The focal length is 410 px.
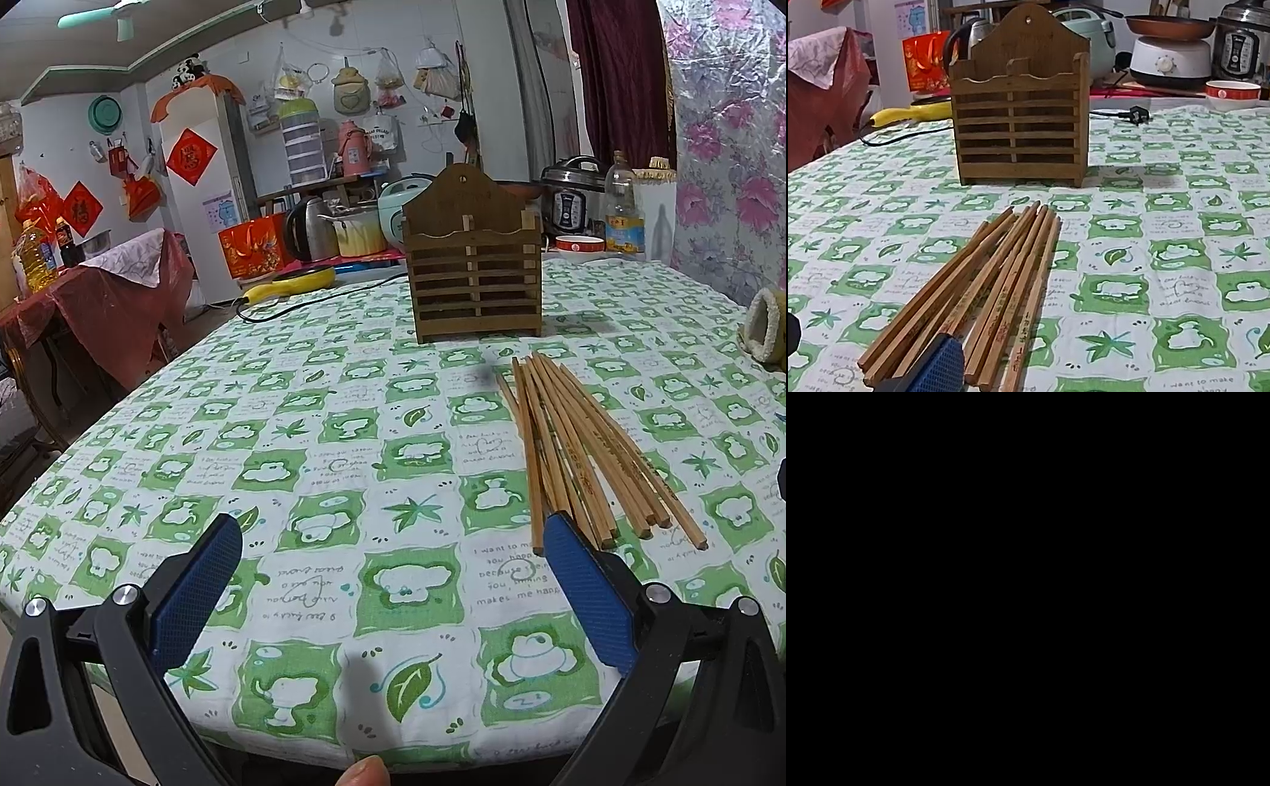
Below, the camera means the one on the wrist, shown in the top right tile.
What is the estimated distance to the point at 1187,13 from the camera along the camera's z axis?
2.156 m

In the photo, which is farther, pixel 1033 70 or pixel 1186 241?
pixel 1033 70

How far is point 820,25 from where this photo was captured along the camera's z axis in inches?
106.05

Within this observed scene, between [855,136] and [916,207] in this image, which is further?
[855,136]

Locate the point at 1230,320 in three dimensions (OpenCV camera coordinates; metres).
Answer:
(0.114, 0.072, 0.207)

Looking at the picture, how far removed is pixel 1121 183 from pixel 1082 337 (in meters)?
0.241

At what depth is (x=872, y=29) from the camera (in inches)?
103.01

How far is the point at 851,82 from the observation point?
198.5cm

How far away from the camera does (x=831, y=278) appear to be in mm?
296

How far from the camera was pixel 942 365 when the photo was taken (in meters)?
0.102

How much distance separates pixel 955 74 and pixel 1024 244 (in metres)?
0.217

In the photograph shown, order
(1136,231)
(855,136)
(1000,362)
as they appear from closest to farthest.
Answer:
(1000,362) → (1136,231) → (855,136)

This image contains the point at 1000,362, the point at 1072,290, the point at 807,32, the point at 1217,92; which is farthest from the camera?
the point at 807,32

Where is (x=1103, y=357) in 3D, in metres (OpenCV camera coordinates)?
(0.036, 0.083, 0.195)

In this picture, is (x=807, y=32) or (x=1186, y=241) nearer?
(x=1186, y=241)

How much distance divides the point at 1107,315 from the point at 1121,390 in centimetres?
6.1

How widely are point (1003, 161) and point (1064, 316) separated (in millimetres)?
245

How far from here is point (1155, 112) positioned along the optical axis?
29.95 inches

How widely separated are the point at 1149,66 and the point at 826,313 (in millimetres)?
969

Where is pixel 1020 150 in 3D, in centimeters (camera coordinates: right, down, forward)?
(-1.0, -4.8, 43.5)

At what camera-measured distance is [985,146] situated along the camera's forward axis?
449mm

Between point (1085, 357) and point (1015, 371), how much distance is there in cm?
3.7

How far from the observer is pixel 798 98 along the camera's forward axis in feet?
5.363
